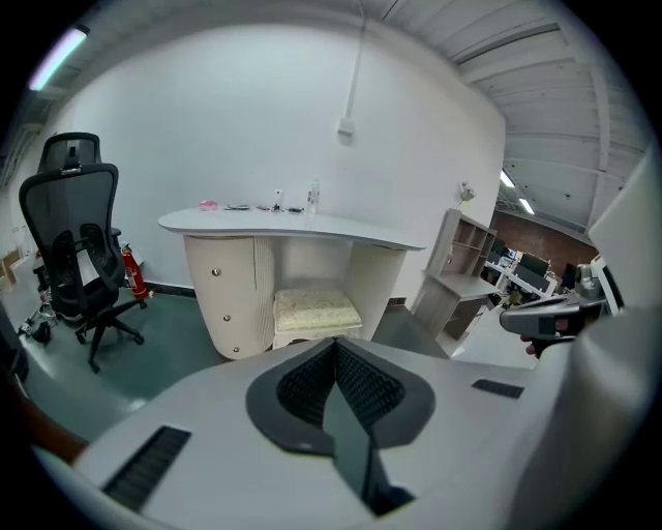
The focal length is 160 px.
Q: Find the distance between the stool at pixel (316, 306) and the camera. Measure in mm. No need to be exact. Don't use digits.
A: Six hundred twenty-seven millimetres.
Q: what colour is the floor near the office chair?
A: the floor there is a dark green.
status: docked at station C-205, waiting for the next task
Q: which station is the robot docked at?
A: it's docked at station C-205.
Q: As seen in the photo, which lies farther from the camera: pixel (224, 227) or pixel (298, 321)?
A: Pixel (298, 321).
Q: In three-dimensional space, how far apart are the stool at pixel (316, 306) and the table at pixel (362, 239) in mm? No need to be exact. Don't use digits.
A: Three hundred twenty-eight millimetres.
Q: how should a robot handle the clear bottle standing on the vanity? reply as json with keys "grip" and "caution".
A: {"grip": "close gently around the middle of the body and keep it upright", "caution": "don't squeeze hard or knock the small items beside it"}
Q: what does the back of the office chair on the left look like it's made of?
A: it looks like black mesh stretched over a plastic frame.
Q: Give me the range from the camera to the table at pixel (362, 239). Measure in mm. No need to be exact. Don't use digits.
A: Five hundred seventy-five millimetres.
